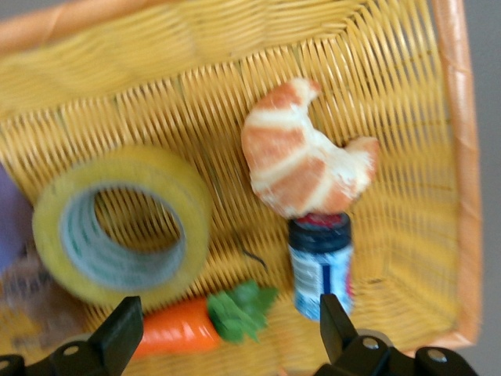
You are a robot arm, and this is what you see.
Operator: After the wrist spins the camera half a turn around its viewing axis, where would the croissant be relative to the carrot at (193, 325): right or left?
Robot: left
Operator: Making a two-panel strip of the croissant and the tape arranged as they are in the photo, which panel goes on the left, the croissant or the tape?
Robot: the tape
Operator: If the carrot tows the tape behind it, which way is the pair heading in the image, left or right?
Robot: right
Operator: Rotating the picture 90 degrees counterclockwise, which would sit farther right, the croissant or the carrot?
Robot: the carrot
